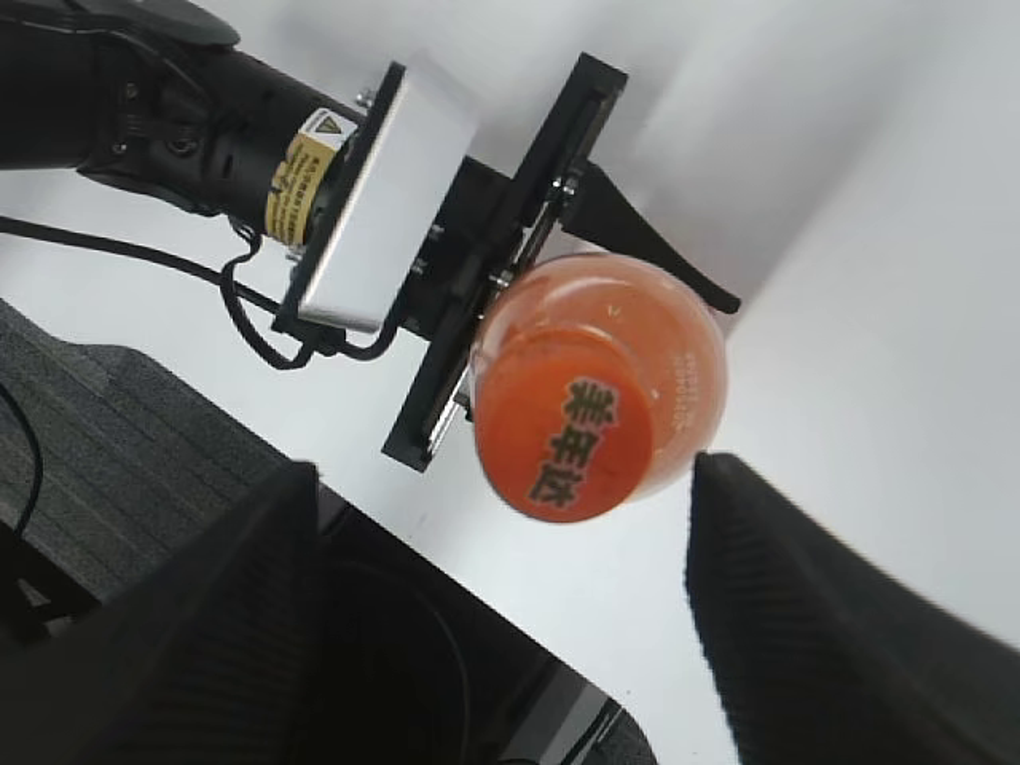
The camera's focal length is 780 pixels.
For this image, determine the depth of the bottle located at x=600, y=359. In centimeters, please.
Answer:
12.7cm
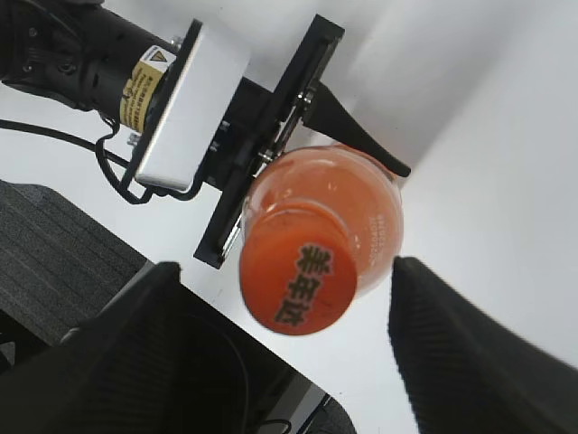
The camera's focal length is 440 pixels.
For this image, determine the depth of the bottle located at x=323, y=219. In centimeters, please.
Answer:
11.3cm
